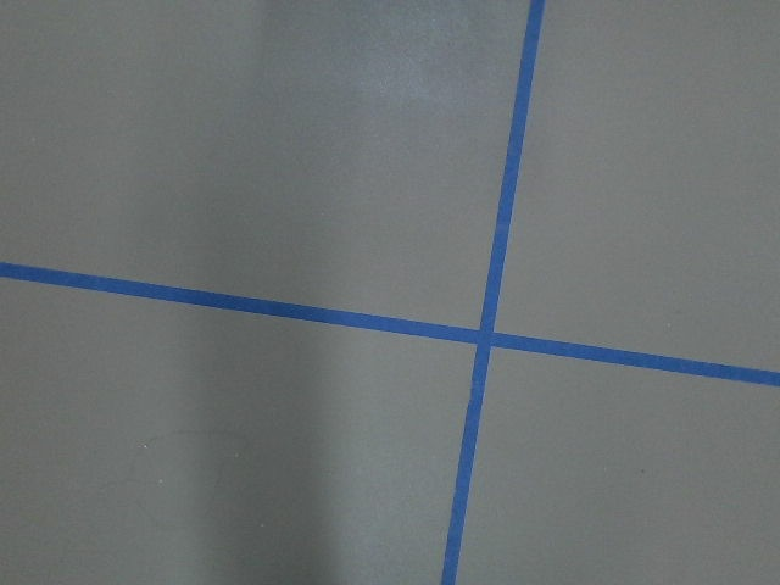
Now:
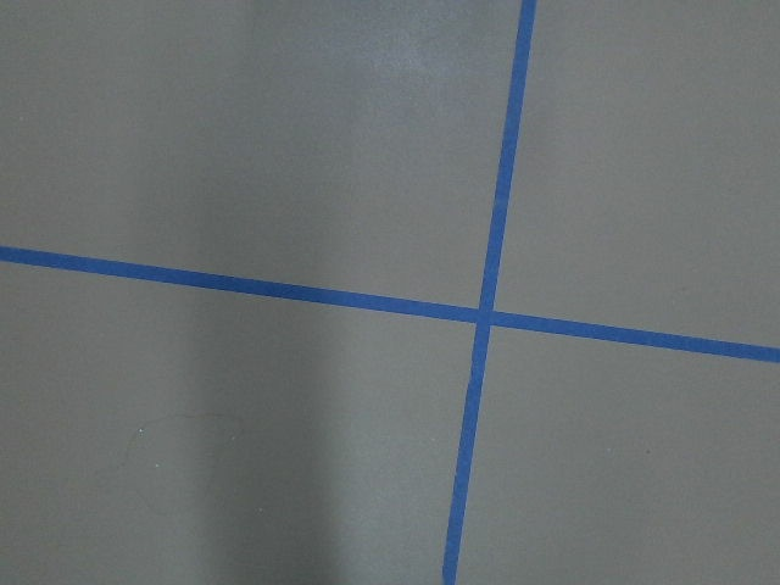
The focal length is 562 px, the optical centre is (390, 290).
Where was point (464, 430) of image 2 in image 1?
[464, 449]
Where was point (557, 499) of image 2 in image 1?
[553, 516]
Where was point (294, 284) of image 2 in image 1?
[299, 304]
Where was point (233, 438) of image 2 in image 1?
[236, 454]
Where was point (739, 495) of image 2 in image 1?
[729, 514]
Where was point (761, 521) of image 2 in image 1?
[750, 539]
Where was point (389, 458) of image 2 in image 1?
[390, 476]
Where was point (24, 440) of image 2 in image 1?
[29, 455]
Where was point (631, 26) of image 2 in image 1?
[631, 57]
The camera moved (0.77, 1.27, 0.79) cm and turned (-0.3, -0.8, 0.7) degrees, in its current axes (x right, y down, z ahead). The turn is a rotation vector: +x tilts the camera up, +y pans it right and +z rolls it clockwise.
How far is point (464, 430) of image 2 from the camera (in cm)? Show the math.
Match in image 1: (464, 449)
Lens distortion: small
Corrected for the turn = (464, 449) rotated by (0.3, 0.8, -0.7) degrees = (474, 445)
Disparity in y = 445 - 430 = 15 px
Pixels from centre = 445 - 290 = 155 px
Depth = (focal length * move down - pixels from centre * move ahead) / disparity = (562 * 1.27 - 155 * 0.79) / 15 = (713.74 - 122.45) / 15 = 591.29 / 15 = 39.4 cm
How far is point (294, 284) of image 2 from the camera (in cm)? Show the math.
Match in image 1: (299, 304)
Lens distortion: small
Corrected for the turn = (299, 304) rotated by (0.3, 0.8, -0.7) degrees = (307, 302)
Disparity in y = 302 - 284 = 18 px
Pixels from centre = 302 - 290 = 12 px
Depth = (focal length * move down - pixels from centre * move ahead) / disparity = (562 * 1.27 - 12 * 0.79) / 18 = (713.74 - 9.48) / 18 = 704.26 / 18 = 39.1 cm
